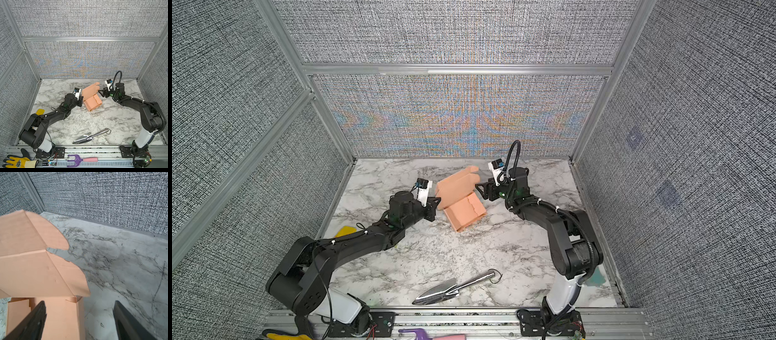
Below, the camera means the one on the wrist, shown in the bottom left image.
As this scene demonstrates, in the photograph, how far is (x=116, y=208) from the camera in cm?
36.2

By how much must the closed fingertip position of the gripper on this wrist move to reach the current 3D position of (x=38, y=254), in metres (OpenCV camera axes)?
(-0.046, -0.049, 0.007)

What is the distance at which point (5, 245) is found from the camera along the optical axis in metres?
0.100

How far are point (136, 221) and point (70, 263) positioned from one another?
34.0 centimetres

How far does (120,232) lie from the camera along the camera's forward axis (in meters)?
0.348

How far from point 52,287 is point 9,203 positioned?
2.246ft

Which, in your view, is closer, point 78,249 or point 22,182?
point 78,249

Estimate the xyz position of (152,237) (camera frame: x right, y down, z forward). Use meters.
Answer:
(0.212, -0.055, 0.301)

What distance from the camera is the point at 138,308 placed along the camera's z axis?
0.681 ft

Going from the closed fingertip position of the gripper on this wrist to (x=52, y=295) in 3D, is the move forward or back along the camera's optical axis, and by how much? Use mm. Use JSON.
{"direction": "forward", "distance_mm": 64}

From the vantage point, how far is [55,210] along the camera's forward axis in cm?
62.8

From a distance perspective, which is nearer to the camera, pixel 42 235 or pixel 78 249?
pixel 42 235

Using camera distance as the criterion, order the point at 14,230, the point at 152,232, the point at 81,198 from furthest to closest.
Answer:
the point at 81,198
the point at 152,232
the point at 14,230

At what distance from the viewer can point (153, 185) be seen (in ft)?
0.846

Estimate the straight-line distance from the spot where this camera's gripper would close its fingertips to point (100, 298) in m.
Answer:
0.156

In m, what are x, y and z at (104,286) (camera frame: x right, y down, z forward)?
(0.053, 0.074, 0.250)

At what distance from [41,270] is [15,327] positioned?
65mm

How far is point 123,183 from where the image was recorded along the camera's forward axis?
294 millimetres

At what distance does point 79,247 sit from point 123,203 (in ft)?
0.701

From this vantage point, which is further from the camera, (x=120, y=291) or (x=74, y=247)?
(x=74, y=247)

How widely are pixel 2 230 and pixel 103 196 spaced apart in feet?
1.214

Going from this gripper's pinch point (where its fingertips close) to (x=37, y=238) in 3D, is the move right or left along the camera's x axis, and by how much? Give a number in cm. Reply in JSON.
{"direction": "left", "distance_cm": 4.1}

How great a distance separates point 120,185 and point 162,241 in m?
0.209

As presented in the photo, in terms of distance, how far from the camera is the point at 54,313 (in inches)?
7.10

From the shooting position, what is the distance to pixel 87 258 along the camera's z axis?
316 mm

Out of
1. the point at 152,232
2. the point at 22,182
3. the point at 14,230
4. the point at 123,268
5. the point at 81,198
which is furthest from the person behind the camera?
the point at 22,182

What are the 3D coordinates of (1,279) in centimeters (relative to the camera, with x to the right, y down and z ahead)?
(-13.8, 3.7, 15.2)
